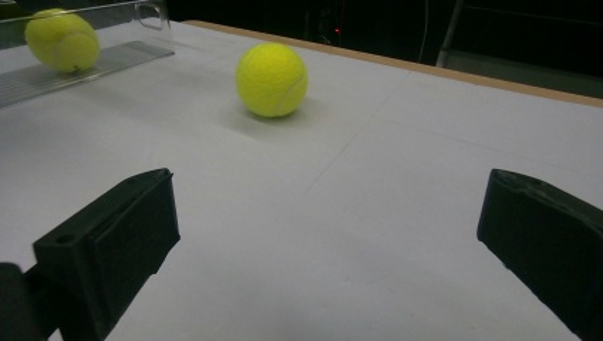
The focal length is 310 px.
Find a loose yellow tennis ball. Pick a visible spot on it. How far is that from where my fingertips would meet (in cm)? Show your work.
Where the fingertips would meet: pixel (325, 188), depth ≈ 11.2 cm
Loose yellow tennis ball: pixel (272, 78), depth ≈ 25.4 cm
Ahead = object depth − fingertip depth = 25.4 − 11.2 = 14.2 cm
Right of the fingertips ≈ -3.2 cm
Down from the fingertips ≈ -8.2 cm
Distance = √(ahead² + right² + down²) = √(14.2² + (-3.2)² + (-8.2)²) = 16.7 cm
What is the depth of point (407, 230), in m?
0.189
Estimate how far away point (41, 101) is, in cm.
30.9
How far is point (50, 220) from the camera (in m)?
0.186
